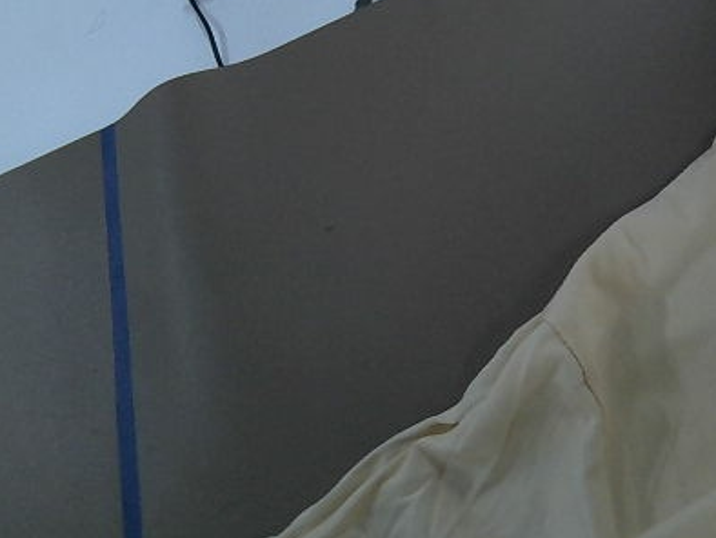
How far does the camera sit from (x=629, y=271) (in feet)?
1.082

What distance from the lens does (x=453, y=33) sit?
407 mm

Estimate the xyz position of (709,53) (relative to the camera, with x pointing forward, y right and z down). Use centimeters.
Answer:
(34.6, 14.9, -9.2)

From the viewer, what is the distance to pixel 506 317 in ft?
1.141

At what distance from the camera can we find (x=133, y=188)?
46.2 centimetres

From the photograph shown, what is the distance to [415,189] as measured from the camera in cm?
38.7

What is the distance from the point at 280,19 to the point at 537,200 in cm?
32.2

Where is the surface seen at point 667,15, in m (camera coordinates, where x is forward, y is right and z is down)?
(0.360, 0.136, -0.112)

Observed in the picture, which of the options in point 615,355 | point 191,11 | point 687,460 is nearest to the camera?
point 687,460

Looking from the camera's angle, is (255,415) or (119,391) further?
(119,391)

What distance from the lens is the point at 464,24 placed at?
0.406 m

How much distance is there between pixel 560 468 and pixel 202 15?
470 mm

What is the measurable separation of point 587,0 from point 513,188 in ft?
0.319

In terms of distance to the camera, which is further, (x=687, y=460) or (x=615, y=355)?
(x=615, y=355)

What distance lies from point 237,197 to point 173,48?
10.59 inches

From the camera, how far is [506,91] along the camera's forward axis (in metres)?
0.383

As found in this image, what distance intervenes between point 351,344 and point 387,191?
0.074 m

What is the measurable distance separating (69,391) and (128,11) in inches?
14.61

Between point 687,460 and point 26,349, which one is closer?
point 687,460

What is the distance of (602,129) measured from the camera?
1.168 feet

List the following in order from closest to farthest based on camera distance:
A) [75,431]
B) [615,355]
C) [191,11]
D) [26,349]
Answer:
[615,355] < [75,431] < [26,349] < [191,11]

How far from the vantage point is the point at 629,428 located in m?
0.312

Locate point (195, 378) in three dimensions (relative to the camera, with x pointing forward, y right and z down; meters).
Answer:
(0.403, -0.076, 0.052)
